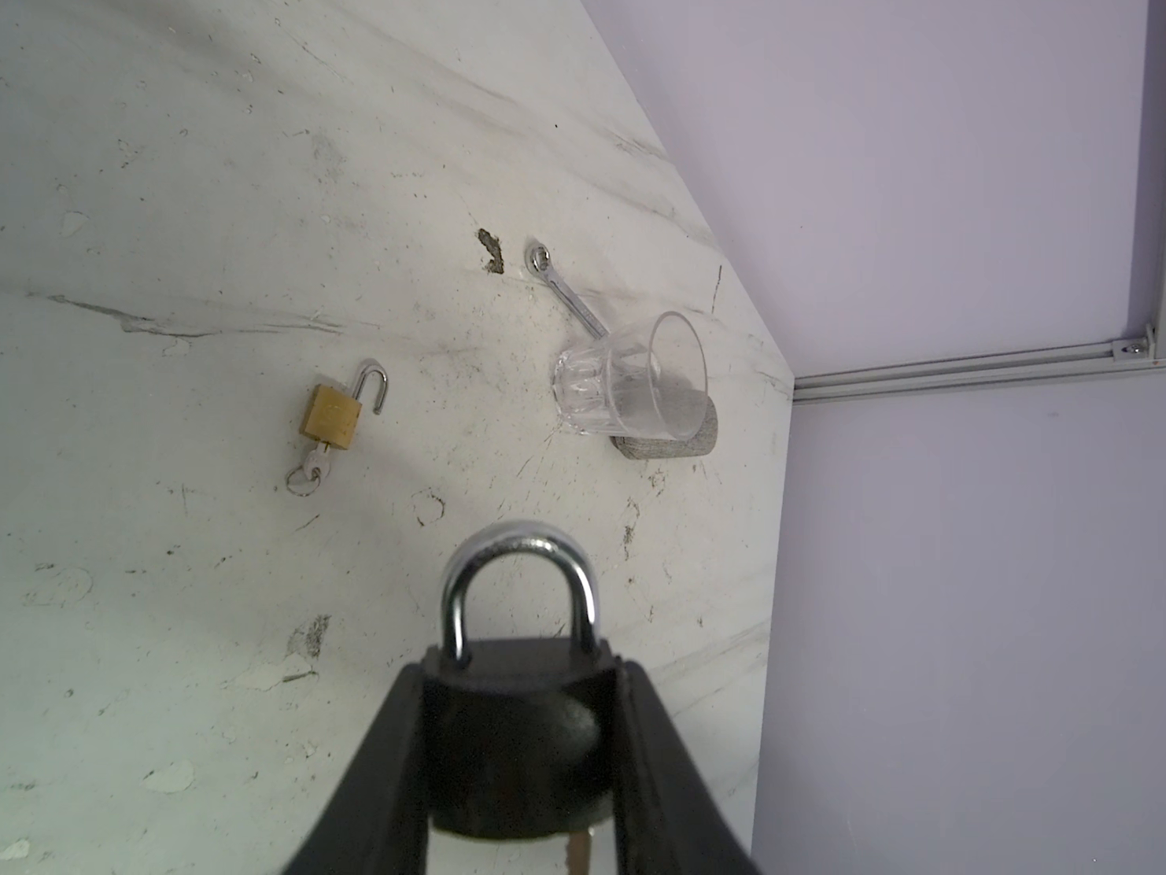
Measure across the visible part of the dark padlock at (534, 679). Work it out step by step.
True size ≈ 3.1 cm
Edge pixels: (426, 681), (615, 678)
Size in pixels = √((615 − 426)² + (681 − 678)²) = 189 px
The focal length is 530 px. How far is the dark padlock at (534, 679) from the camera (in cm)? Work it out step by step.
Distance from the camera = focal length × true size / size in pixels = 530 × 3.1 / 189 = 8.7 cm
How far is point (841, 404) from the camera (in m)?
0.823
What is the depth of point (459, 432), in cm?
33.6
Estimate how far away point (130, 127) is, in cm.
22.4
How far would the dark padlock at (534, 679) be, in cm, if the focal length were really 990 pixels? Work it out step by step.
Distance from the camera = focal length × true size / size in pixels = 990 × 3.1 / 189 = 16.2 cm
